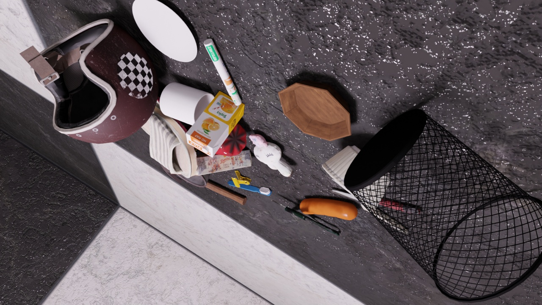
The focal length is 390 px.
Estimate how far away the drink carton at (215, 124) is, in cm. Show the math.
Edge pixels: (231, 98), (195, 148)
Real size across the view: about 12.0 cm
Size in the image = sqrt((231 - 195)^2 + (148 - 98)^2) = 62 px
Depth = focal length * real size / size in the image = 390 * 12.0 / 62 = 75.5 cm
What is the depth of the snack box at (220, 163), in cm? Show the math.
Edge pixels: (197, 166), (251, 158)
Real size across the view: about 13.1 cm
Size in the image = sqrt((251 - 197)^2 + (166 - 158)^2) = 55 px
Depth = focal length * real size / size in the image = 390 * 13.1 / 55 = 92.9 cm
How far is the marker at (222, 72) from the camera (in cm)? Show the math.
Edge pixels: (206, 39), (239, 105)
Real size across the view: about 13.3 cm
Size in the image = sqrt((239 - 206)^2 + (105 - 39)^2) = 74 px
Depth = focal length * real size / size in the image = 390 * 13.3 / 74 = 70.1 cm
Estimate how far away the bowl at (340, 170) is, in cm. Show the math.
Edge pixels: (330, 158), (378, 205)
Real size across the view: about 11.4 cm
Size in the image = sqrt((378 - 330)^2 + (205 - 158)^2) = 67 px
Depth = focal length * real size / size in the image = 390 * 11.4 / 67 = 66.4 cm
